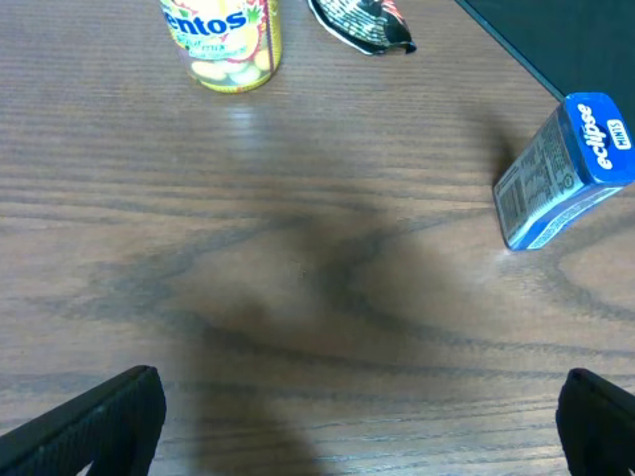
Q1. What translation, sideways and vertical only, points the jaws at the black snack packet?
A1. 4 millimeters right, 76 millimeters up

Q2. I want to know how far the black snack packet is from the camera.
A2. ~253 millimeters

